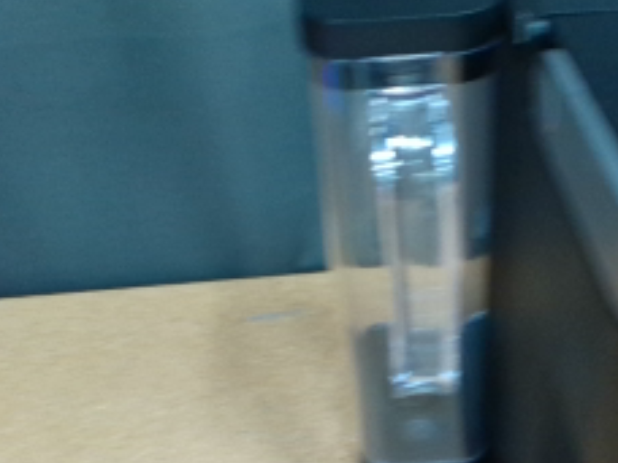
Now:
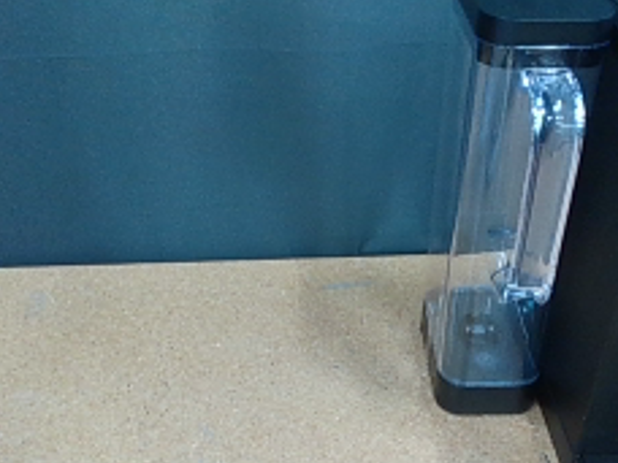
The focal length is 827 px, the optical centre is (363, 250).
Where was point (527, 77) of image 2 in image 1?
[372, 102]
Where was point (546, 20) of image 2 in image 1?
[394, 18]
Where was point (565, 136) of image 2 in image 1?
[429, 189]
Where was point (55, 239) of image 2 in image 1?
out of view
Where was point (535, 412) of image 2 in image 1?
out of view
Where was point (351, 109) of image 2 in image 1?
[253, 101]
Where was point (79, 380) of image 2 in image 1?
out of view
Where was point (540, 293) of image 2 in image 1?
[442, 384]
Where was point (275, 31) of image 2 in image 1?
[138, 13]
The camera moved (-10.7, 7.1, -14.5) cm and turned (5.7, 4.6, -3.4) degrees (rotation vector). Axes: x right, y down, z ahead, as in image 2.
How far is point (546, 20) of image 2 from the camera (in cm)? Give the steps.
In image 1: (394, 18)
Lens distortion: small
Without the rotation = (394, 18) rotated by (-5.7, -4.6, 3.4) degrees = (339, 105)
Parallax in x = 339 - 546 = -207 px
Pixels from centre = 339 - 363 = -24 px
Depth = (focal length × move right - pixels from centre × move ahead) / parallax = (827 × (-10.7) - (-24) × (-14.5)) / (-207) = (-8848.9 - 348) / (-207) = -9196.9 / (-207) = 44.4 cm
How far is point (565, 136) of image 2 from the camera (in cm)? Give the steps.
In image 1: (429, 189)
Lens distortion: small
Without the rotation = (429, 189) rotated by (-5.7, -4.6, 3.4) degrees = (363, 273)
Parallax in x = 363 - 565 = -202 px
Pixels from centre = 363 - 363 = 0 px
Depth = (focal length × move right - pixels from centre × move ahead) / parallax = (827 × (-10.7) - 0 × (-14.5)) / (-202) = (-8848.9 - 0) / (-202) = -8848.9 / (-202) = 43.8 cm
